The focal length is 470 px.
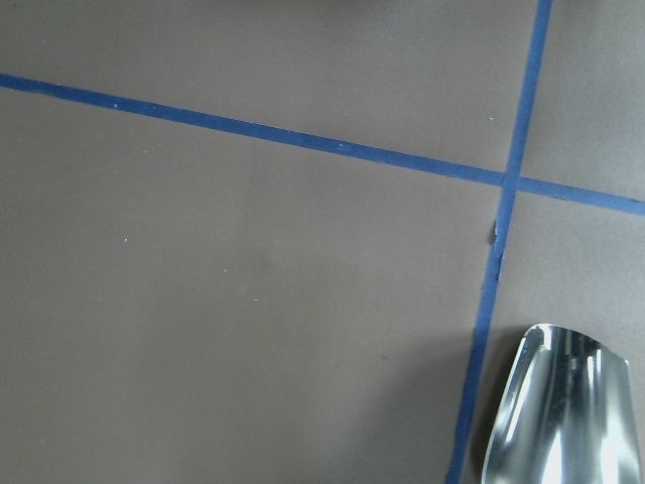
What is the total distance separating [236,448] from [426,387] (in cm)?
13.7

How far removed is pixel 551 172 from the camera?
1.073 ft

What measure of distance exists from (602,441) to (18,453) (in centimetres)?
39.2

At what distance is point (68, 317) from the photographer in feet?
1.07

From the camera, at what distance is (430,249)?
325mm

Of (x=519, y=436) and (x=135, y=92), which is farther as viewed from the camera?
(x=135, y=92)

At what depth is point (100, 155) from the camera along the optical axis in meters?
0.33

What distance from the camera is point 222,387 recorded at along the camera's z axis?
32.1cm

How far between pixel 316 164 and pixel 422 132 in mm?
78

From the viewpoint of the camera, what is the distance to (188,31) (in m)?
0.34

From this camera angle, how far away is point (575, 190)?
32.6 centimetres

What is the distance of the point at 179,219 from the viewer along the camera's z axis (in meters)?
0.33

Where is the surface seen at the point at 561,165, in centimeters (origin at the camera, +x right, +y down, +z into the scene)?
(16.7, -5.2, 32.7)

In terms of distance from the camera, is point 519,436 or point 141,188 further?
point 141,188

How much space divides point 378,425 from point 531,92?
0.26 metres

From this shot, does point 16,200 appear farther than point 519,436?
Yes

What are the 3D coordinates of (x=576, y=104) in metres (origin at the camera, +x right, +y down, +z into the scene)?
(0.179, -0.096, 0.330)

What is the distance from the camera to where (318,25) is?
0.34 meters

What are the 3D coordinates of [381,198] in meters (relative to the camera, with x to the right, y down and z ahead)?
(0.041, -0.030, 0.327)

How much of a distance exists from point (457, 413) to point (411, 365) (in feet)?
0.15

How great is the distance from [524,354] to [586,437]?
0.06 m
